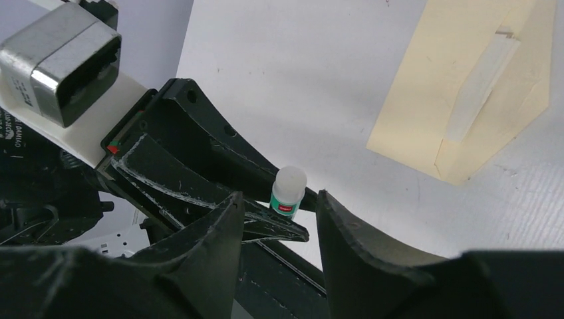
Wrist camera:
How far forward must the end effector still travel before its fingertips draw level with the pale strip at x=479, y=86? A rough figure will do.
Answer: 0.20 m
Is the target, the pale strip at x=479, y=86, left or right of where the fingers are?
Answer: Right
